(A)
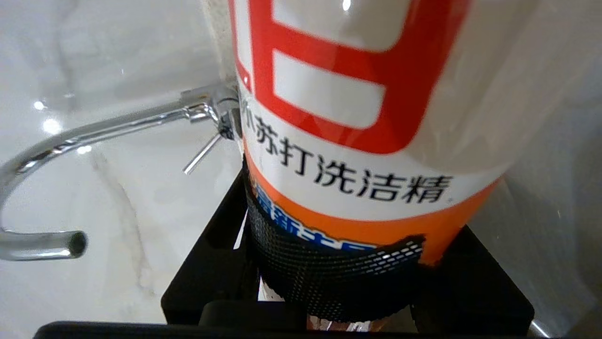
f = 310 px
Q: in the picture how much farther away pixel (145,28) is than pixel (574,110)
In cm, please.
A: 11.4
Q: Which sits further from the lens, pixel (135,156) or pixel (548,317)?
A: pixel (135,156)
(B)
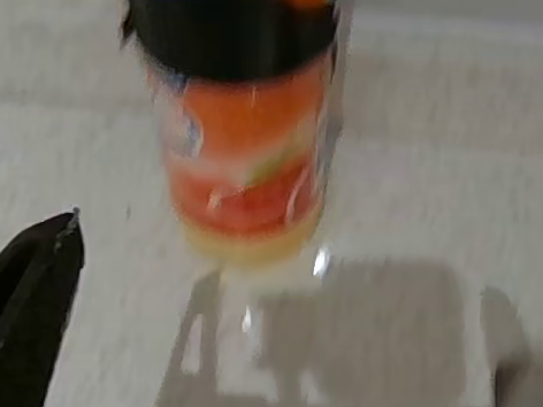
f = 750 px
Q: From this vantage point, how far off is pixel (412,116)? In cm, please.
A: 32.2
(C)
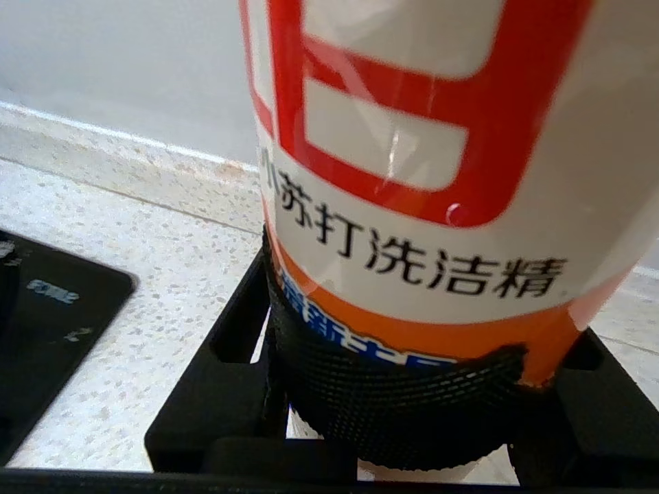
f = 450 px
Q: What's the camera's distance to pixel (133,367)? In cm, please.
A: 24.6
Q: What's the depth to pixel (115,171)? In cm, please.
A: 30.0
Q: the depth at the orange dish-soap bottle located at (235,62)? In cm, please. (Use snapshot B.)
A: 21.2
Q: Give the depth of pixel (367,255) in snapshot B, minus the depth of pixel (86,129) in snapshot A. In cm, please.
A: -6.2
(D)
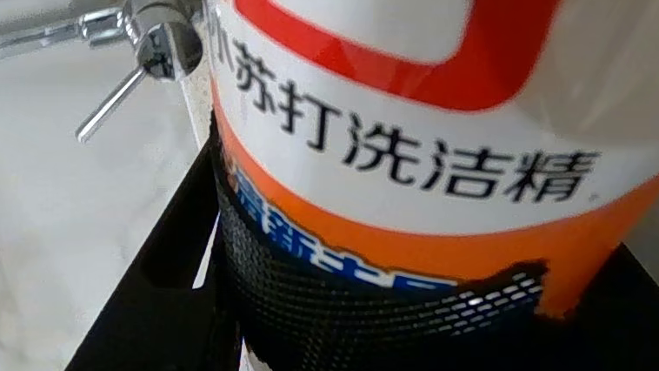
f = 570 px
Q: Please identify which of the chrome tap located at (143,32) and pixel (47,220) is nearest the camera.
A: chrome tap located at (143,32)
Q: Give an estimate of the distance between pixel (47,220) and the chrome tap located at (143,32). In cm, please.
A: 31.7
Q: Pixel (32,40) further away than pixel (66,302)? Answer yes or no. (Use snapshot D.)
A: No
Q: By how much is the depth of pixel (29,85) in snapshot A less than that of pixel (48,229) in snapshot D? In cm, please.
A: 20.4
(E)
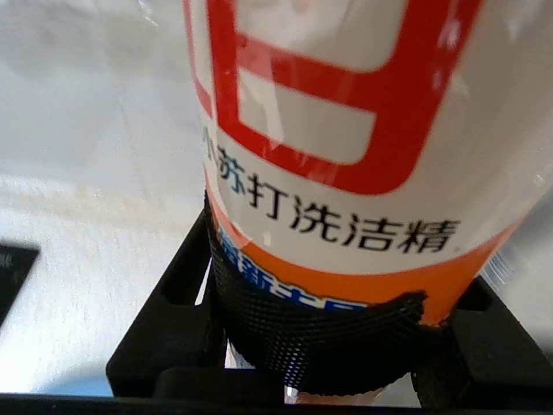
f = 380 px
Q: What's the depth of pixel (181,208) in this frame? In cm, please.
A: 52.2
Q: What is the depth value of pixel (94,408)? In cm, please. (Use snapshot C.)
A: 23.4
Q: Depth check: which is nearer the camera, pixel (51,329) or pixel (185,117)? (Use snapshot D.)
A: pixel (185,117)
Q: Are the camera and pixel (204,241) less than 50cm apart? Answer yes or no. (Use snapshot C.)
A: Yes
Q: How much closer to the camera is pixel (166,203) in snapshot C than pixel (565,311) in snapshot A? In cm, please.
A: 5.2
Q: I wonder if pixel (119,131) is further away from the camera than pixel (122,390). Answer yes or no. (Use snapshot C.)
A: Yes
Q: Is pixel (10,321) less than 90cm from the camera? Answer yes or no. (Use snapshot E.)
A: Yes
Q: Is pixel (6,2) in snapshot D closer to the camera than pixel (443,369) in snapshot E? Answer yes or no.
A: No
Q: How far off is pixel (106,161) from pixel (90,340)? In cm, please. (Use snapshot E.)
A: 21.4
